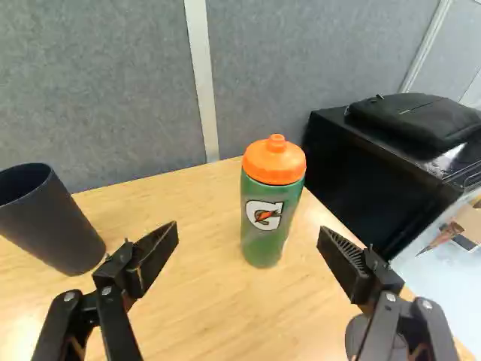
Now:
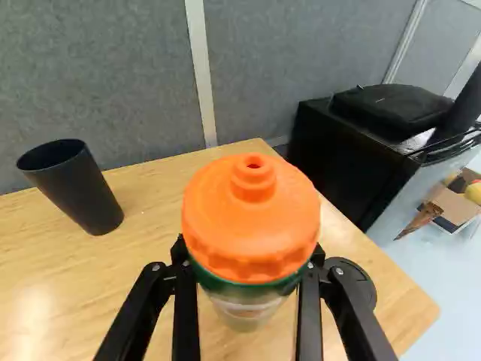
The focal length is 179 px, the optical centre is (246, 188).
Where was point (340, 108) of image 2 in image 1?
[358, 120]
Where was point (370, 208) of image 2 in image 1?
[394, 236]
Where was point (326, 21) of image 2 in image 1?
[343, 23]
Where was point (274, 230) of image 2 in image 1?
moved
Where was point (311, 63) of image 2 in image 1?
[325, 69]
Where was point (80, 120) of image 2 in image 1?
[63, 133]
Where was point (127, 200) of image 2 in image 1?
[110, 228]
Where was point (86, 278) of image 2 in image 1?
hidden
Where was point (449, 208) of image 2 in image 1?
[467, 224]
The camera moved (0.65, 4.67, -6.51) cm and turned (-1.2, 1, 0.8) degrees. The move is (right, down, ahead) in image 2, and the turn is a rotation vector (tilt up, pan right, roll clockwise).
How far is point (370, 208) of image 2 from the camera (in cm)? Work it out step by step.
In image 1: (394, 236)
Lens distortion: small
Corrected for the turn = (394, 236) rotated by (1.2, -1, -0.8) degrees = (389, 229)
Parallax in y = 229 - 208 = 21 px
Pixels from centre = 229 - 188 = 41 px
Depth = (focal length * move down - pixels from centre * move ahead) / parallax = (179 * 4.67 - 41 * (-6.51)) / 21 = (835.93 - (-266.91)) / 21 = 1102.84 / 21 = 52.5 cm
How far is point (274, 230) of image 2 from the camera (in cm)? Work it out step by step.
In image 1: it moved, so can't triangulate
Depth by eye ~ 7.0 cm
